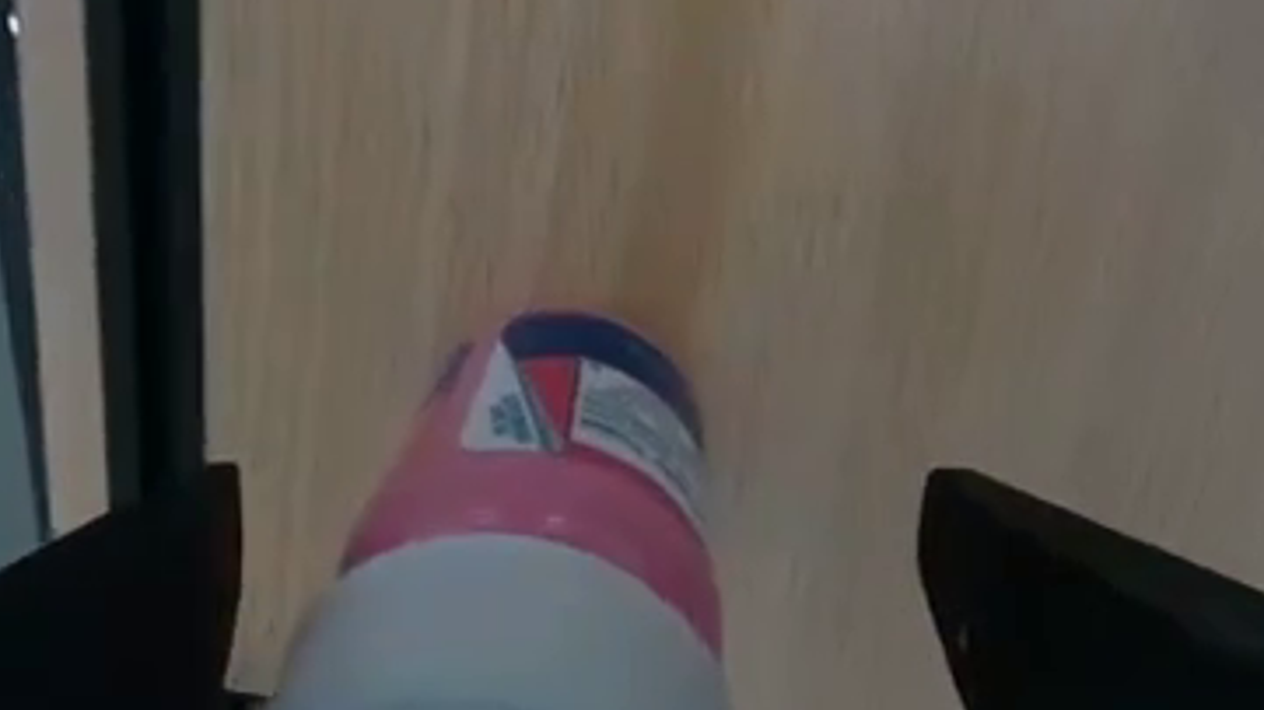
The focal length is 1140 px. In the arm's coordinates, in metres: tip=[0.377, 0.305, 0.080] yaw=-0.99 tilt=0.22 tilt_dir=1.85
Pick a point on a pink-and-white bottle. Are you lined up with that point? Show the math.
Pink-and-white bottle: pixel (516, 606)
Going straight down, the gripper lands at: (610, 527)
Gap right in the image ≈ -0.003 m
Gap up in the image ≈ 0.009 m (measured in the arm's xy plane; from this camera angle, the point appears below the landing spot)
Image right, in the arm's axes = (cos(yaw), sin(yaw)) = (cos(-0.99), sin(-0.99)) = (0.549, -0.836)
Image up, in the arm's axes = (-sin(yaw), cos(yaw)) = (0.836, 0.549)
Move = gap right × image right + gap up × image up = -0.003 × (0.549, -0.836) + 0.009 × (0.836, 0.549) = (0.006, 0.007) m
Target = tip + move = (0.377, 0.305) + (0.006, 0.007) = (0.383, 0.312) m
Length of the move = √(0.006² + 0.007²) = 0.009 m
Lined up (within 0.02 m)? 0.009 < 0.02, so yes
